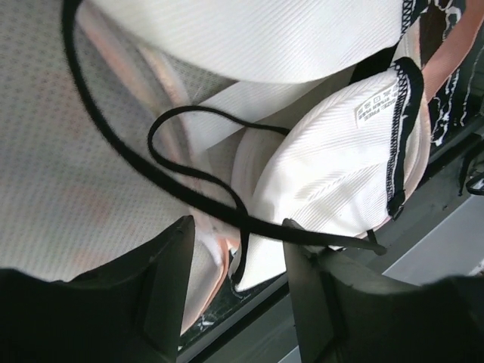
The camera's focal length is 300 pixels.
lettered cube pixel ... Not visible.
